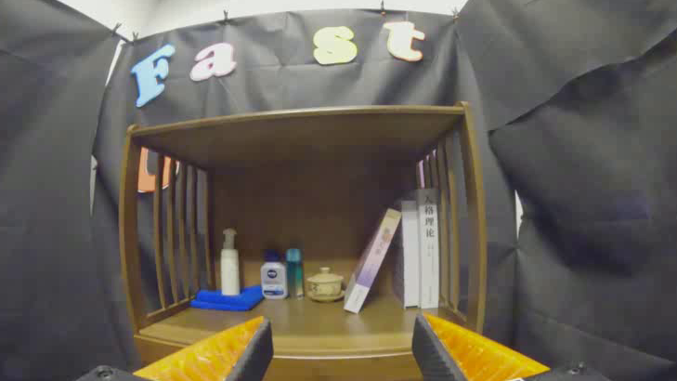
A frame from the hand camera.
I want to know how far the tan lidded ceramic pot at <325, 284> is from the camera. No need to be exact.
629 mm
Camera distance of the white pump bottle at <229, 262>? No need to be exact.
667 mm
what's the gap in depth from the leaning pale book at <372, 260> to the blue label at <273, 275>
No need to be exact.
118 mm
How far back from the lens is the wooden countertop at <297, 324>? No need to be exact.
482 mm
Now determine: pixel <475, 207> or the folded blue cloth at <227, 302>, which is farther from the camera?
the folded blue cloth at <227, 302>
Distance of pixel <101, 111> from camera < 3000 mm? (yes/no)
yes
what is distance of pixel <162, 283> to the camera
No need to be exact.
469 mm
